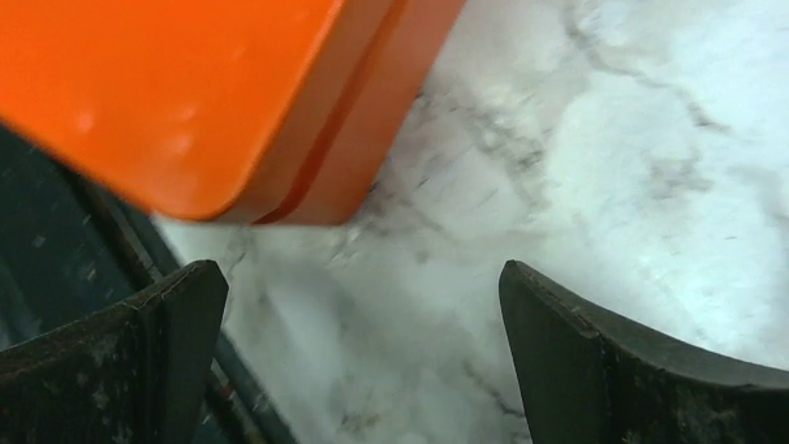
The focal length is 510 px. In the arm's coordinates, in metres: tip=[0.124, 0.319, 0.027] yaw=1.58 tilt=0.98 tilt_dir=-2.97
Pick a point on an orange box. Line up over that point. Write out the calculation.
Orange box: pixel (220, 55)
Where the gripper would land: (368, 274)
Offset right in the image ≈ -0.005 m
Offset up in the image ≈ 0.042 m
Image right, in the arm's axes = (cos(yaw), sin(yaw)) = (cos(1.58), sin(1.58)) = (-0.009, 1.000)
Image up, in the arm's axes = (-sin(yaw), cos(yaw)) = (-1.000, -0.009)
Move = offset right × image right + offset up × image up = -0.005 × (-0.009, 1.000) + 0.042 × (-1.000, -0.009) = (-0.042, -0.005) m
New position = tip + move = (0.124, 0.319) + (-0.042, -0.005) = (0.082, 0.314) m
Distance to move = √((-0.042)² + (-0.005)²) = 0.042 m
Lined up to begin with (within 0.02 m)? 0.042 ≥ 0.02, so no
